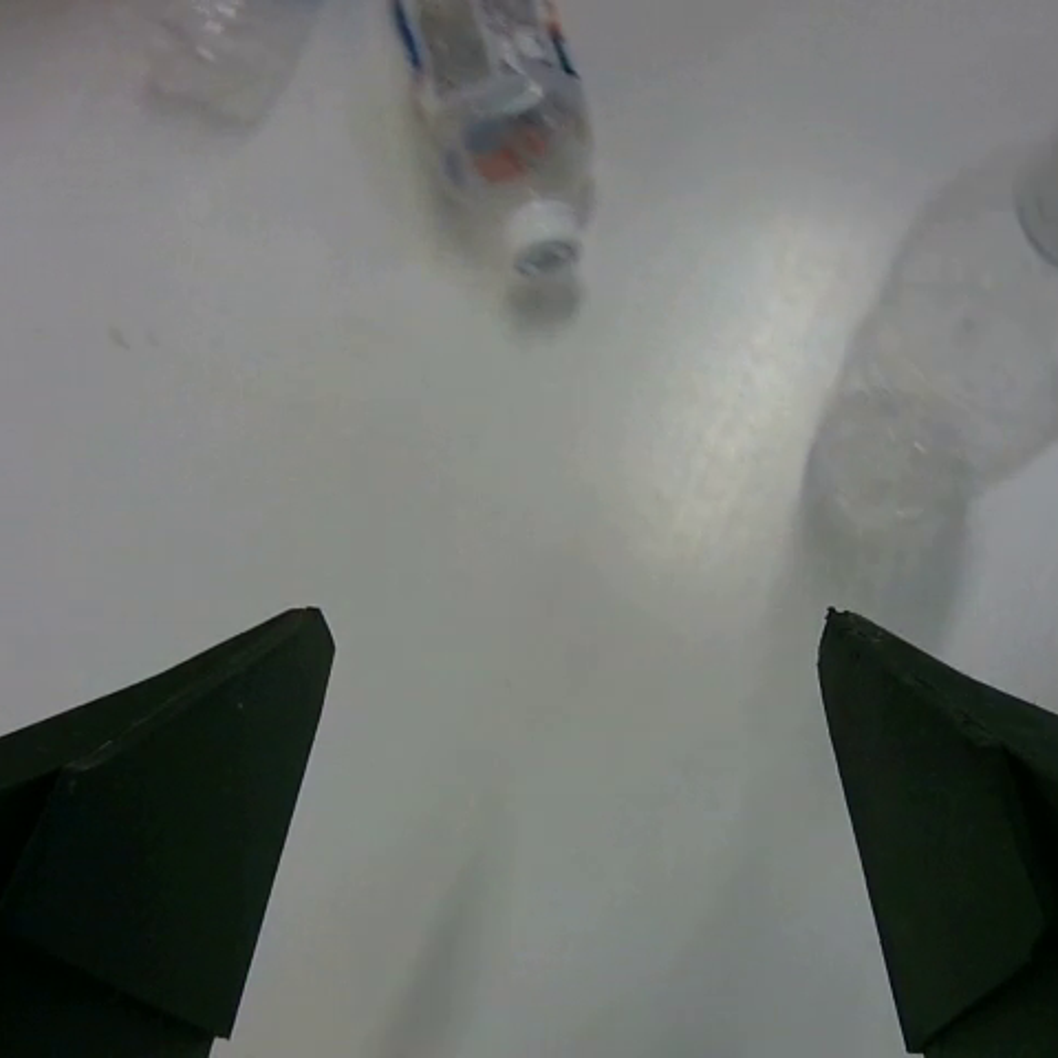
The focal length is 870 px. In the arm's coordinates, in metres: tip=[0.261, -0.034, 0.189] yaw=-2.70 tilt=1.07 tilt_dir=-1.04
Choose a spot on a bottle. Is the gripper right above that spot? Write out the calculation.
Bottle: at (501, 104)
Where the gripper would land: (665, 670)
Error right in the image ≈ -0.052 m
Error up in the image ≈ 0.209 m
Image right, in the arm's axes = (cos(yaw), sin(yaw)) = (cos(-2.70), sin(-2.70)) = (-0.904, -0.427)
Image up, in the arm's axes = (-sin(yaw), cos(yaw)) = (0.427, -0.904)
Move = error right × image right + error up × image up = -0.052 × (-0.904, -0.427) + 0.209 × (0.427, -0.904) = (0.136, -0.167) m
New position = tip + move = (0.261, -0.034) + (0.136, -0.167) = (0.397, -0.201) m
Distance to move = √(0.136² + (-0.167)²) = 0.215 m
Lined up (within 0.02 m)? 0.215 ≥ 0.02, so no
